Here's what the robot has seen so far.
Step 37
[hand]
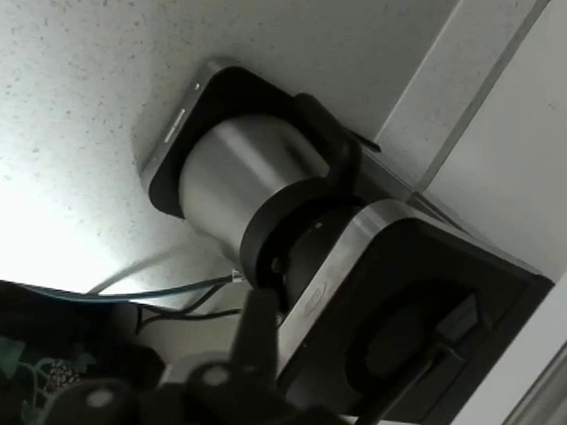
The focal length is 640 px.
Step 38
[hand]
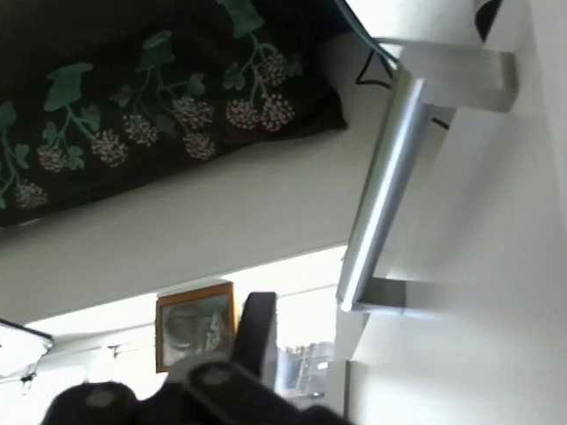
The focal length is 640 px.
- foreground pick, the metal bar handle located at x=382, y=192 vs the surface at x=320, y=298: The metal bar handle located at x=382, y=192.
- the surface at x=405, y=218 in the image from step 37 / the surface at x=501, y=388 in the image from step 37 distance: 19.4 centimetres.
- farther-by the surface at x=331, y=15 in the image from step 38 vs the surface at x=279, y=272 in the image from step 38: 17.1 centimetres.
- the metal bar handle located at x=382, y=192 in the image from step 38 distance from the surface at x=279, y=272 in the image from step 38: 88.5 centimetres.
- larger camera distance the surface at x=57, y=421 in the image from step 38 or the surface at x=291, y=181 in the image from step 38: The surface at x=291, y=181 in the image from step 38.
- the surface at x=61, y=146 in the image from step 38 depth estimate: 143.4 centimetres.
